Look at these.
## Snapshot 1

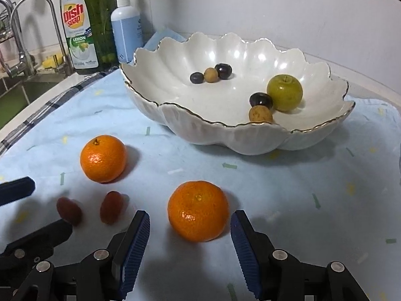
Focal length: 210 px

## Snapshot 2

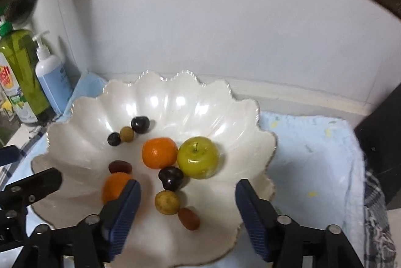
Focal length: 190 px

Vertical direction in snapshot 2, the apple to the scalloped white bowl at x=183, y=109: up.
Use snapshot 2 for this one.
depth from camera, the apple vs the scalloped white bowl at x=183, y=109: closer
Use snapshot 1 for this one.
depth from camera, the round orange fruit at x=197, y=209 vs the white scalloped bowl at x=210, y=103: closer
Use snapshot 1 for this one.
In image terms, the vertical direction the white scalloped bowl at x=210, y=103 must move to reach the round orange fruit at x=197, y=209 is down.
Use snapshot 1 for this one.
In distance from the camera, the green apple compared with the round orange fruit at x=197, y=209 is farther.
